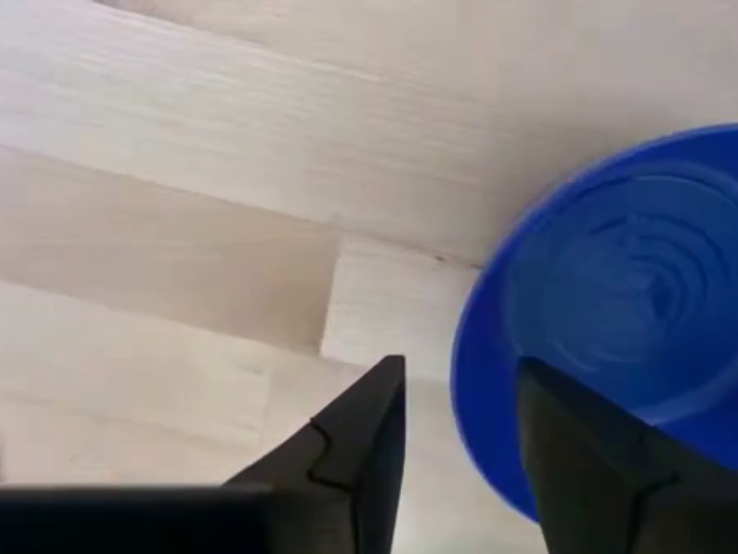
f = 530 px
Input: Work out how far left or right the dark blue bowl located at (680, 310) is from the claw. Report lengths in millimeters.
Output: 71 mm right
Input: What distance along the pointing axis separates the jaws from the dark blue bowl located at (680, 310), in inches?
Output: ~2 in
